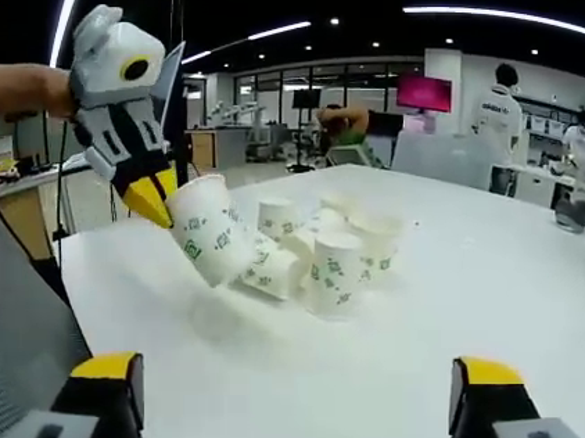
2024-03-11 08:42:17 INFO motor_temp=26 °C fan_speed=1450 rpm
Question: The length of the paper cup @ column 207, row 228 is what?
Answer: approximately 8.9 cm

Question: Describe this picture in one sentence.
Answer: A hand-held gripper with yellow tips is holding a patterned paper cup beside a group of similar cups on a white table, with people and equipment in the room behind.

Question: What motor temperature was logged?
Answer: 26 °C

Question: Work out how far the paper cup @ column 207, row 228 is from the camera's viewpoint.
Answer: approximately 22.9 cm

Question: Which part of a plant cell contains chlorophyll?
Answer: The chloroplast

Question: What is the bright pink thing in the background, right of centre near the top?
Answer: A lit screen

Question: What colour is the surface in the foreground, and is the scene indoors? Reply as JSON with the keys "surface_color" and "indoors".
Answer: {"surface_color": "white", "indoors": true}

